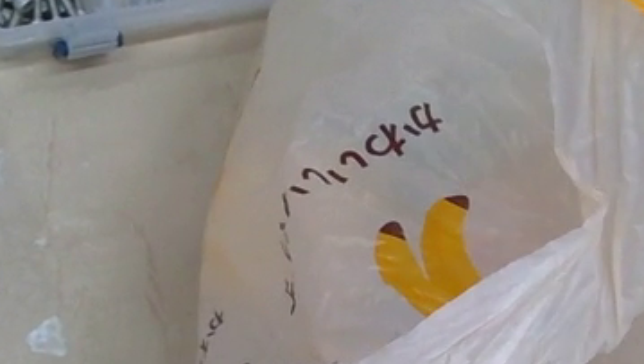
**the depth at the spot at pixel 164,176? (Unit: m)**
0.357 meters

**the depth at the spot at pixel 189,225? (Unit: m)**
0.358 meters

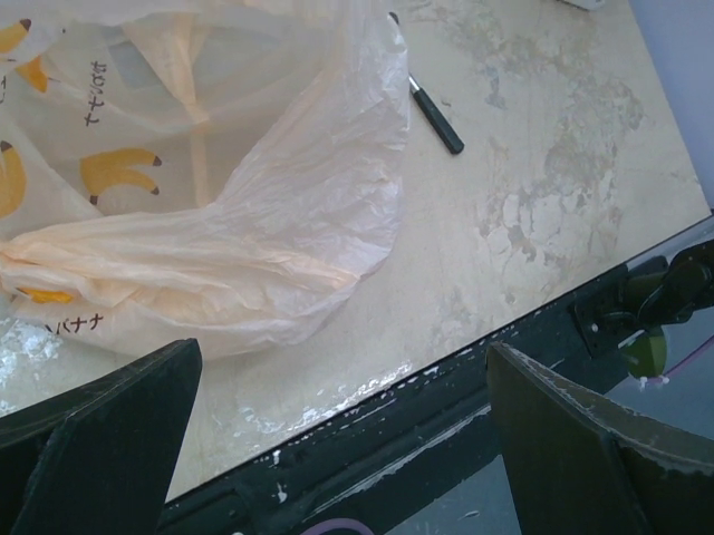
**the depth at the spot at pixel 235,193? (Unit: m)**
0.307 meters

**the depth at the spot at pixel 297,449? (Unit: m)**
0.403 meters

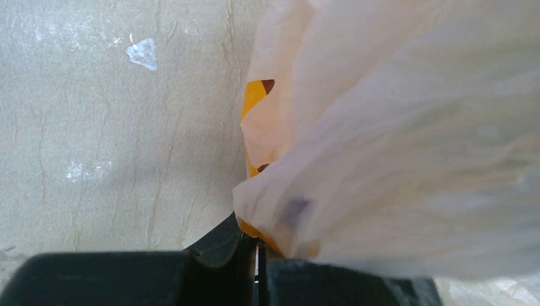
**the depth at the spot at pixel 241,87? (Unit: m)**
0.181 meters

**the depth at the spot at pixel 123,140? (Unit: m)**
0.168 meters

